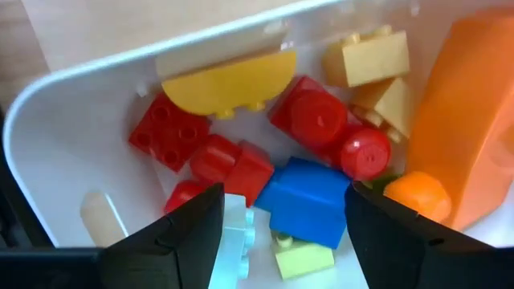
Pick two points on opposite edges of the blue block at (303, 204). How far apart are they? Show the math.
Real size ≈ 4.2 cm
Edges: (292, 236), (318, 164)
Size in pixels = √((318 − 292)² + (236 − 164)²) = 77 px
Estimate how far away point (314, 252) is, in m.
0.15
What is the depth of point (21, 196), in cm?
14.8
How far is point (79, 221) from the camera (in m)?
0.10
